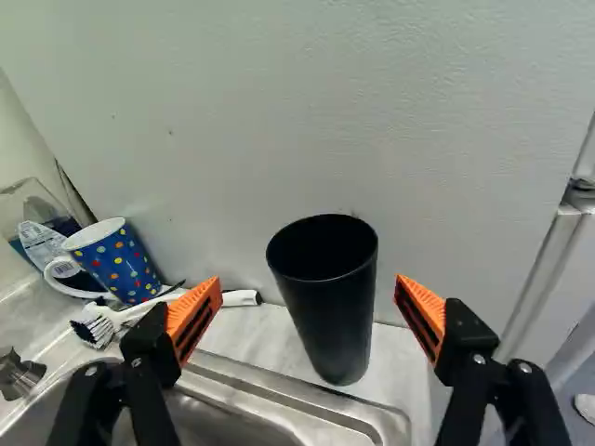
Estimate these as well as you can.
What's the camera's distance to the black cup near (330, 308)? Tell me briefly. Approximately 6.2 inches.
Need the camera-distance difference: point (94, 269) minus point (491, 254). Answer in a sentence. Point (94, 269) is farther by 5.4 inches.
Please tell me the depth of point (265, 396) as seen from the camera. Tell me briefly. Maybe 9.5 inches.
